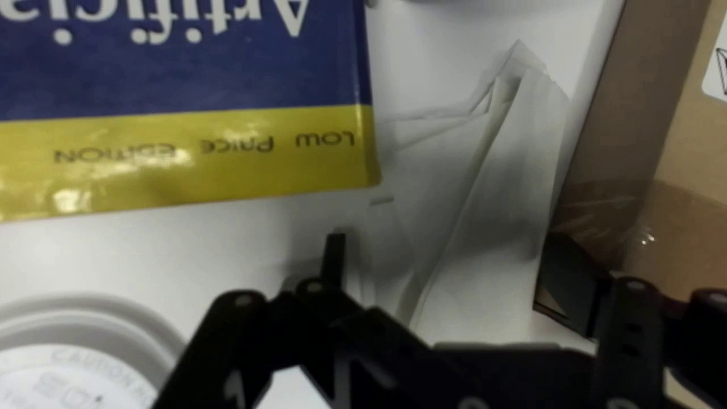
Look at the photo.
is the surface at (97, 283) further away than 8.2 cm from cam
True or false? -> true
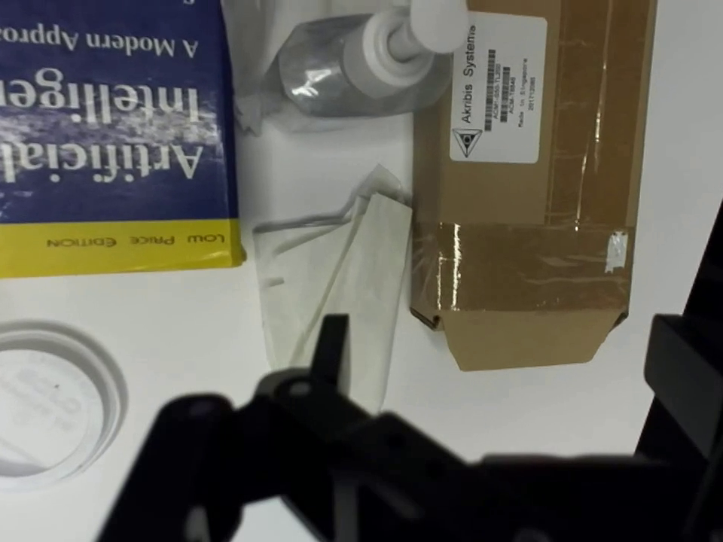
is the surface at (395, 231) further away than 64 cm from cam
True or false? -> false
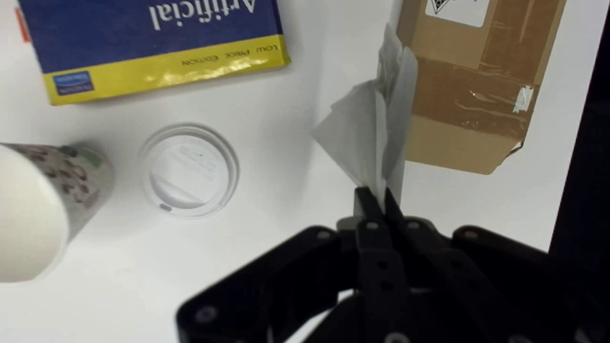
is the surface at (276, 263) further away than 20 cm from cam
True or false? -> false
